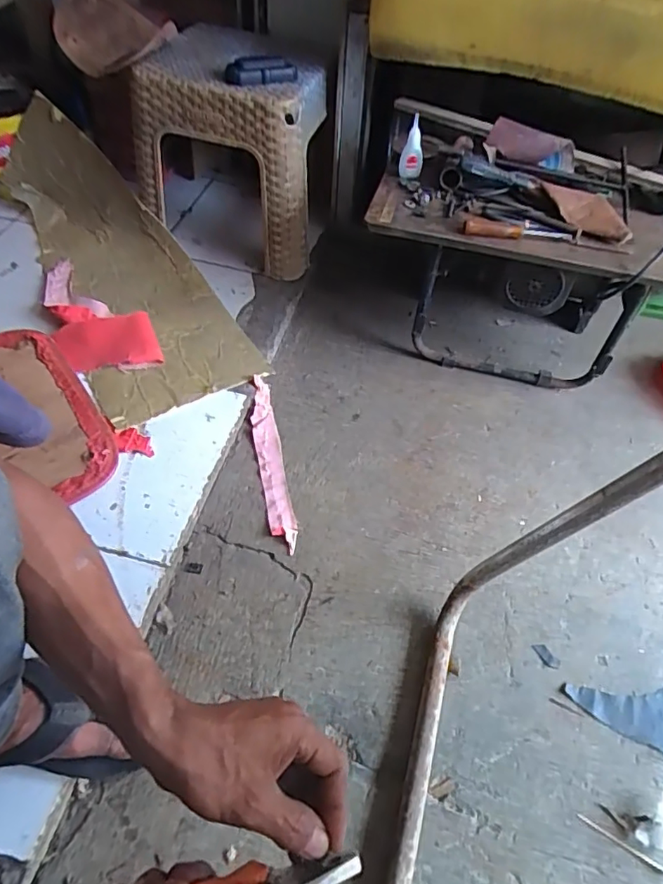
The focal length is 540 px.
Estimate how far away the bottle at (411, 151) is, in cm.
78.7
